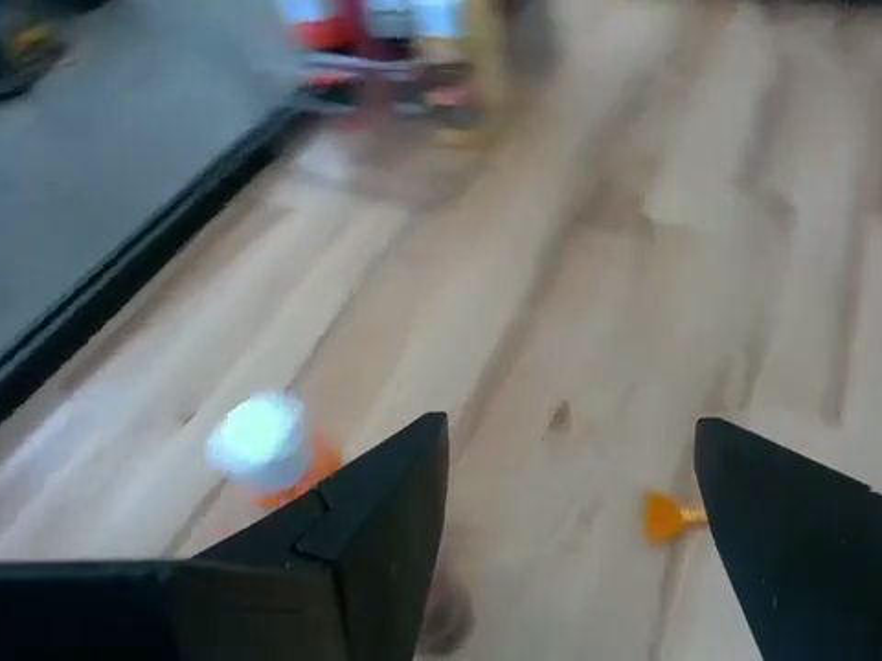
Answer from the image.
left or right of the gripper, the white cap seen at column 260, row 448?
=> Left
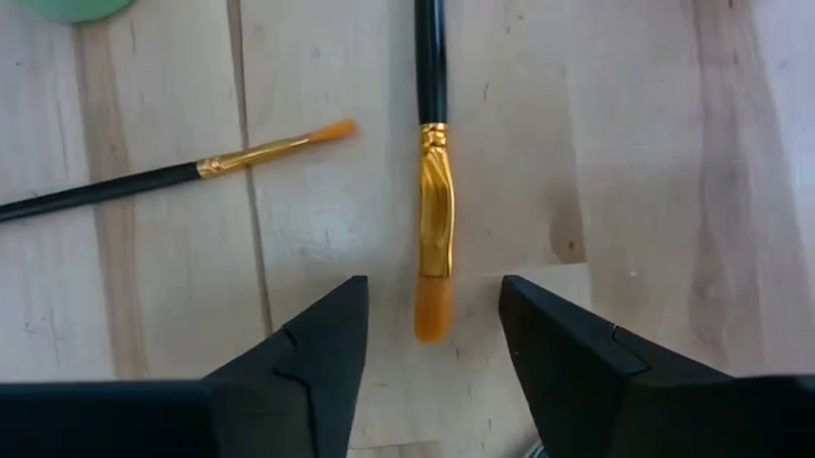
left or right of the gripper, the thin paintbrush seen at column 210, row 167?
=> Left
